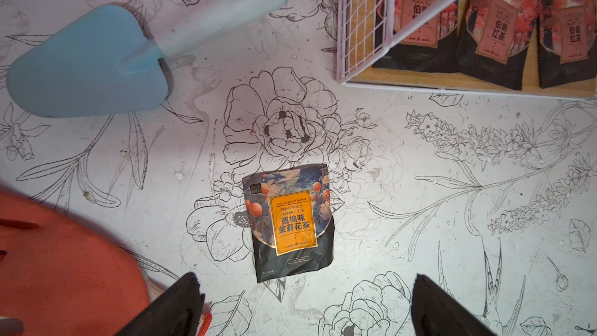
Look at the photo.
In a per-half count of items, which half's total, right or left, does the pale blue trowel add to?
=> left
If the pale blue trowel were moved farther out on its current side of the gripper, which way would it go in the image, right or left?
=> left
For someone being photographed and looking back at this camera, is the eighth tea bag at (570, 42) on their right or left?
=> left
